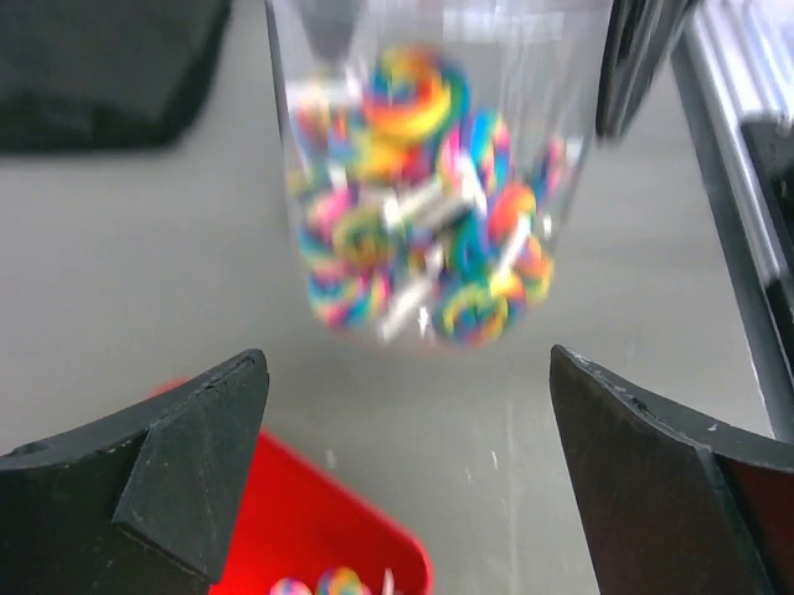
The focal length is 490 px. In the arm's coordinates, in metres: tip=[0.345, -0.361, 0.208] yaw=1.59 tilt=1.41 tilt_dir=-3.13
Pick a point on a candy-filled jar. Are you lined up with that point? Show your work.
Candy-filled jar: pixel (437, 118)
Spot straight below the gripper: (406, 360)
Offset right in the picture ~ 0.007 m
Offset up in the picture ~ 0.023 m
Picture right, in the arm's axes = (cos(yaw), sin(yaw)) = (cos(1.59), sin(1.59)) = (-0.019, 1.000)
Picture up, in the arm's axes = (-sin(yaw), cos(yaw)) = (-1.000, -0.019)
Move = offset right * picture right + offset up * picture up = 0.007 * (-0.019, 1.000) + 0.023 * (-1.000, -0.019) = (-0.023, 0.007) m
New position = tip + move = (0.345, -0.361) + (-0.023, 0.007) = (0.322, -0.354) m
Length of the move = sqrt((-0.023)**2 + 0.007**2) = 0.024 m
Lined up (within 0.02 m)? 0.024 >= 0.02, so no
